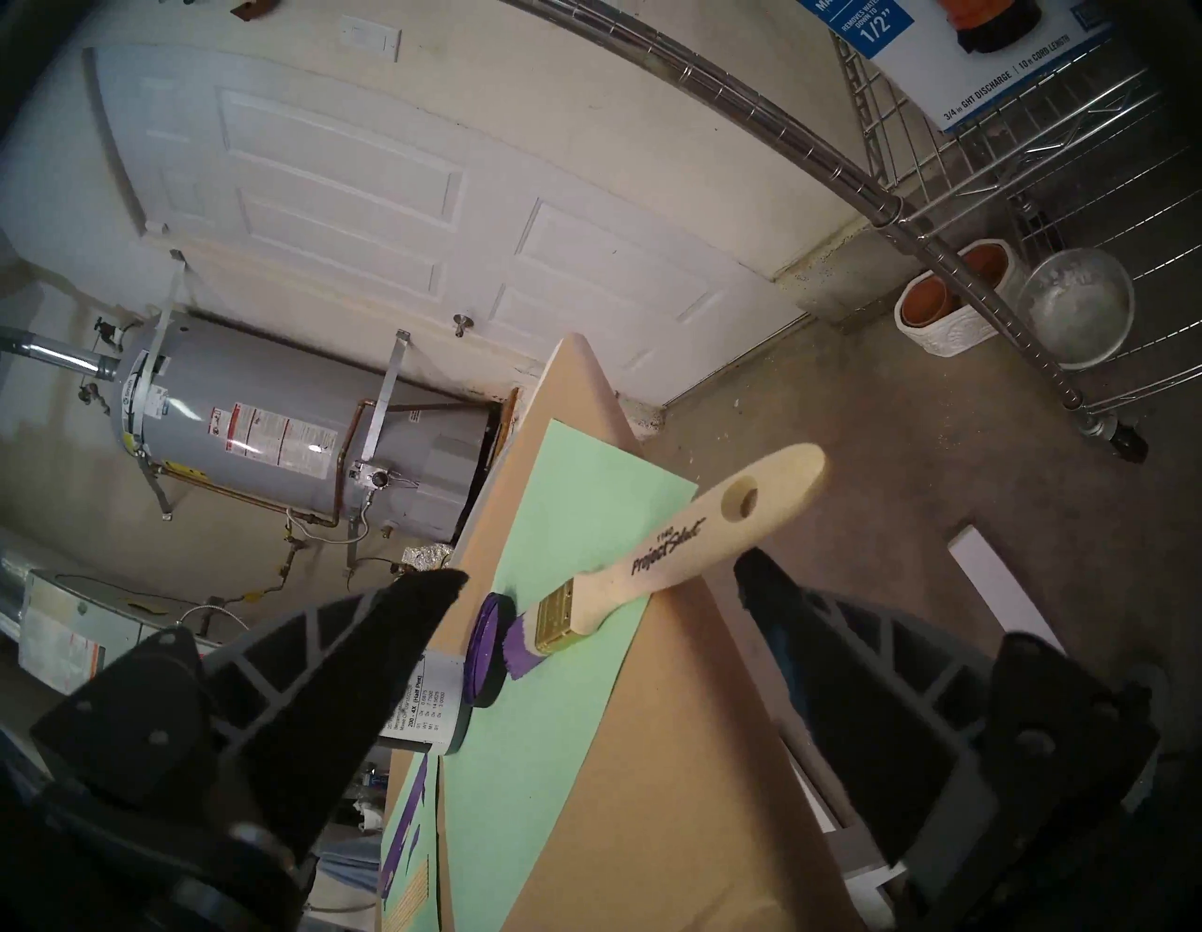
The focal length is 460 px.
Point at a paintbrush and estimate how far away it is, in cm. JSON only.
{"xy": [724, 522], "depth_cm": 11.2}
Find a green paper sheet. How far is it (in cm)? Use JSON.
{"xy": [594, 500], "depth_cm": 22.0}
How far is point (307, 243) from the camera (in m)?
1.28
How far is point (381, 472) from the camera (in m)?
1.58
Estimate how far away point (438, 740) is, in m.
0.29
